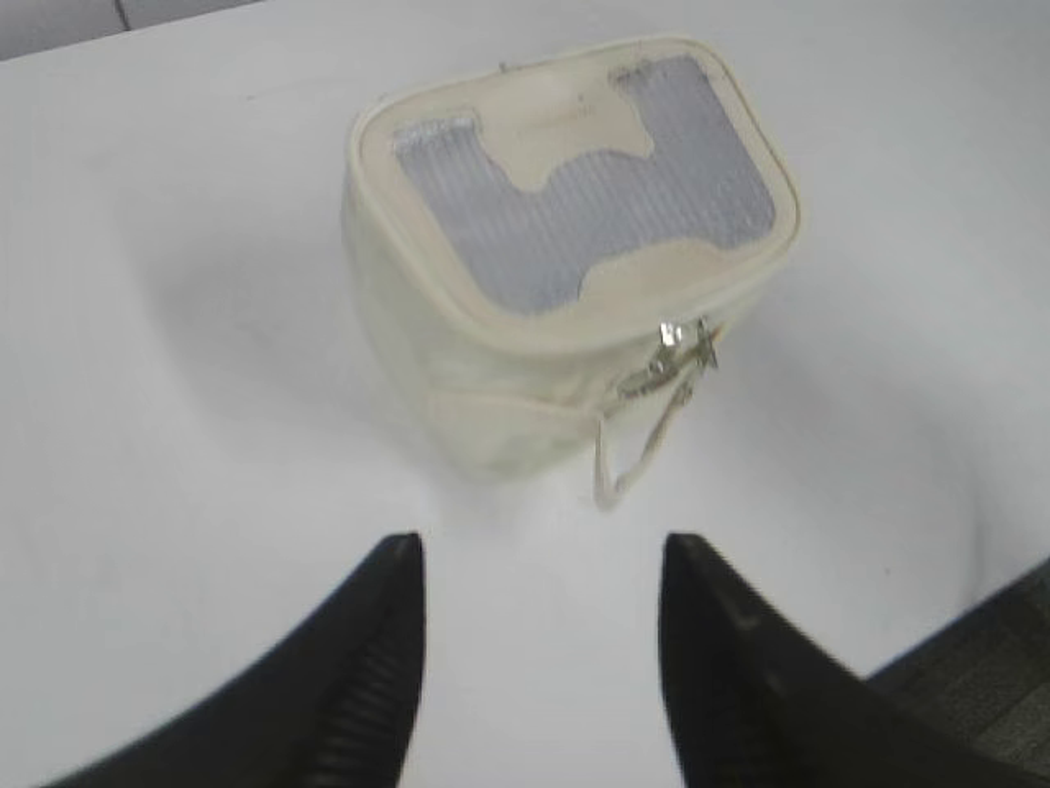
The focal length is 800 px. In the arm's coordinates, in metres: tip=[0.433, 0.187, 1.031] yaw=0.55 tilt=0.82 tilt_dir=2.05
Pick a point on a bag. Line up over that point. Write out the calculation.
Bag: at (558, 248)
Spot straight below the gripper: (483, 710)
Offset right in the picture ≈ 0.022 m
Offset up in the picture ≈ 0.170 m
Picture right, in the arm's axes = (cos(yaw), sin(yaw)) = (cos(0.55), sin(0.55)) = (0.853, 0.523)
Picture up, in the arm's axes = (-sin(yaw), cos(yaw)) = (-0.523, 0.853)
Move = offset right * picture right + offset up * picture up = 0.022 * (0.853, 0.523) + 0.170 * (-0.523, 0.853) = (-0.070, 0.157) m
New position = tip + move = (0.433, 0.187) + (-0.070, 0.157) = (0.363, 0.344) m
Length of the move = sqrt((-0.070)^2 + 0.157^2) = 0.172 m
Already lined up (within 0.02 m)? 0.172 >= 0.02, so no
